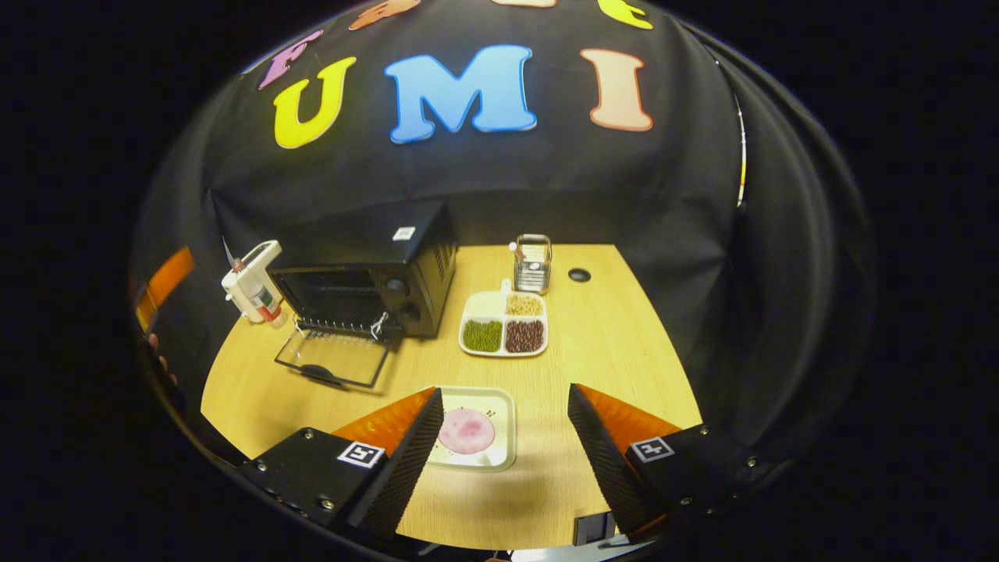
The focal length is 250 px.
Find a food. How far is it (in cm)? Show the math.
Pixel: (480, 336)
Opposite edges: (462, 335), (500, 336)
Size in pixels = √((500 - 462)² + (336 - 335)²) = 38 px
Physical size ≈ 6.8 cm
Depth = focal length × physical size / size in pixels = 250 × 6.8 / 38 = 44.7 cm
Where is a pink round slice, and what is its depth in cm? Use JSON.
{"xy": [466, 435], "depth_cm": 28.4}
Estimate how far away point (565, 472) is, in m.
0.230
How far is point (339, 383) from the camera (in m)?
0.350
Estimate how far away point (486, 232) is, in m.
0.611
